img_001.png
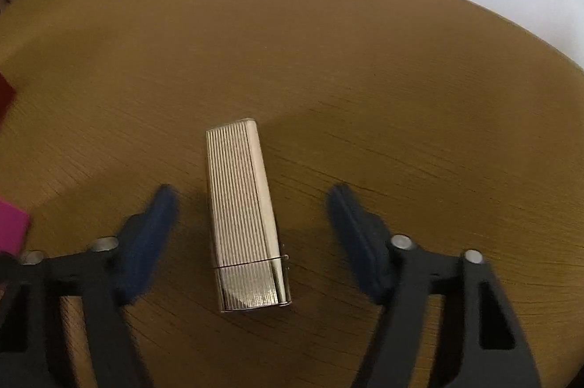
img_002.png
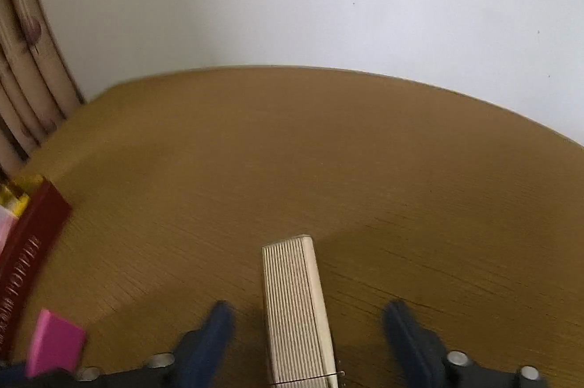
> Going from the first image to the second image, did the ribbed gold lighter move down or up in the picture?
Down.
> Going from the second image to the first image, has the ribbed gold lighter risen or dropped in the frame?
Risen.
